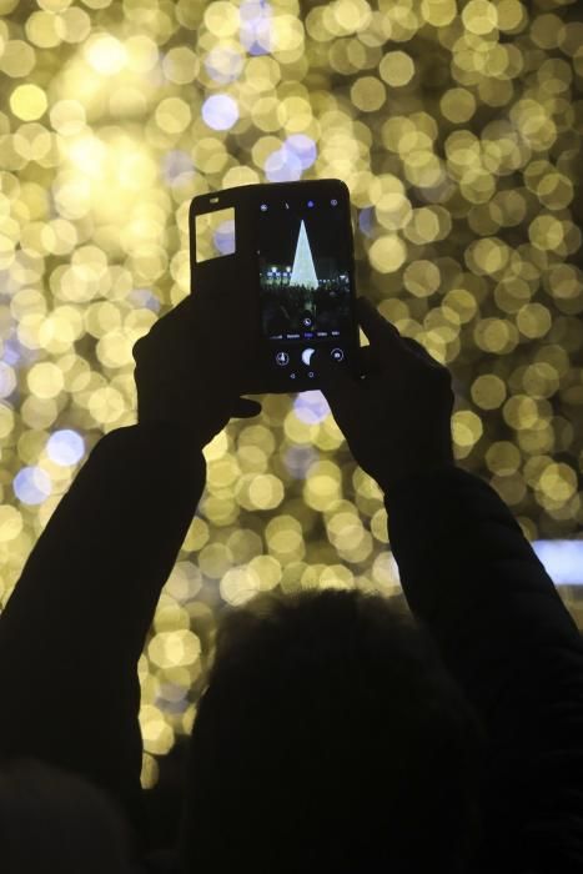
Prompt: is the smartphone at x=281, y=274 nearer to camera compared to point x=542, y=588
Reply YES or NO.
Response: NO

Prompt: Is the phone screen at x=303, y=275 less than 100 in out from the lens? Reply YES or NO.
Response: YES

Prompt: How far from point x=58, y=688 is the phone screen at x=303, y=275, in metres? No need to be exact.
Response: approximately 0.56 m

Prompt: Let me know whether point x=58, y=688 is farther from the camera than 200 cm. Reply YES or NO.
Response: NO

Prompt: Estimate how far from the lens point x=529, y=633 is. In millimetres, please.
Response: approximately 1222 mm

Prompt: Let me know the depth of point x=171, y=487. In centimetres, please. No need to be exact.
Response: approximately 129 cm

